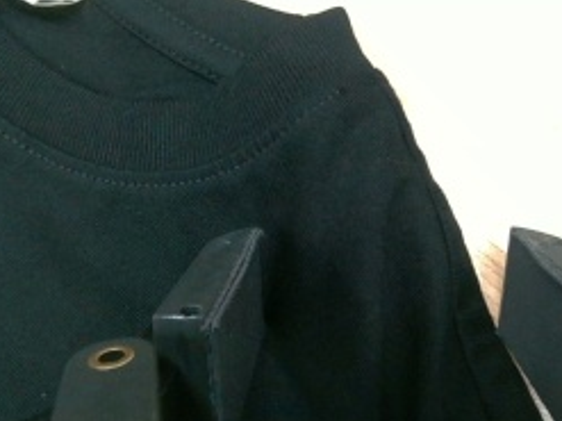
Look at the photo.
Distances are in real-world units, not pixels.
Query: How far is the spot at <130, 208> from the spot at <469, 112>? Tell me briefly.
Result: ~8.0 centimeters
Query: What distance separates the spot at <333, 53> from the camera? Tell me briefly.
Result: About 10.3 centimeters.
Query: From where this photo was taken, how far away is the spot at <169, 203>? Tell me briefly.
Result: That's 10.0 centimeters.
Query: From the spot at <287, 178>, how far is the spot at <169, 203>? Tell me briefly.
Result: Estimated: 2.4 centimeters.
Query: How far are the spot at <447, 178> and the spot at <333, 53> from each other? Tell me briefly.
Result: ~3.9 centimeters
Query: depth of the spot at <360, 171>
Tell me briefly.
Result: Estimated at 9.5 centimeters.
